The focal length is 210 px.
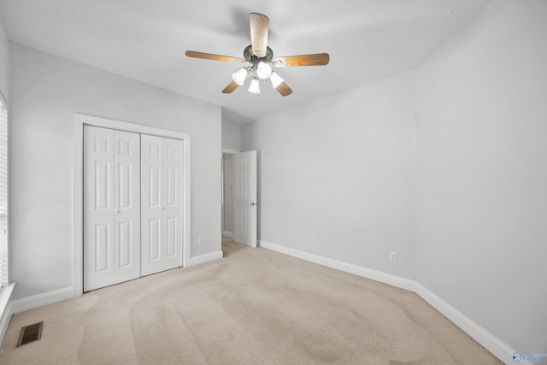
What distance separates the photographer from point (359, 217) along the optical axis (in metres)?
3.12

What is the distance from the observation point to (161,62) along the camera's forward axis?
2.49m

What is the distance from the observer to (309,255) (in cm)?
371

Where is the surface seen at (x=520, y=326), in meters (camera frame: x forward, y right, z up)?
(1.46, 1.71, -1.00)

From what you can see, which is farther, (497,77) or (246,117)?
(246,117)

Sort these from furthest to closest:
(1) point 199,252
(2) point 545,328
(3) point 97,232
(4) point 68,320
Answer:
(1) point 199,252
(3) point 97,232
(4) point 68,320
(2) point 545,328

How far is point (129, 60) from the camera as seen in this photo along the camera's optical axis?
2.46 m

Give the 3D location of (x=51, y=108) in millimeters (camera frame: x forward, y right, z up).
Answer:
(2336, -2458, 824)

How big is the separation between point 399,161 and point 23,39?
4.37 metres

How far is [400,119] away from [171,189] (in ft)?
11.2

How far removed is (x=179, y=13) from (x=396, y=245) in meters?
3.45

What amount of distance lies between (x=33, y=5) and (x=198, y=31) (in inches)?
50.5

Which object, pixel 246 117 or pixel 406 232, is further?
pixel 246 117

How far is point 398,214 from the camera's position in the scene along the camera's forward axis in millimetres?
2762

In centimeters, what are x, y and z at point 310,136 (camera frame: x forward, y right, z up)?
(374, 66, 82)

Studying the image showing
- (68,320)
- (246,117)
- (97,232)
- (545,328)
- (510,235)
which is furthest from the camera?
(246,117)

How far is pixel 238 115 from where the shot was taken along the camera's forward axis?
14.4 feet

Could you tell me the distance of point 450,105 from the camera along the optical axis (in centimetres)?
211

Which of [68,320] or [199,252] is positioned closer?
[68,320]

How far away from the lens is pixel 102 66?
102 inches

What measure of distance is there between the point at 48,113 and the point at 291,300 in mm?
3406

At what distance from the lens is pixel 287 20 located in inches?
72.5

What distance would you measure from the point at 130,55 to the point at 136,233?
222 cm
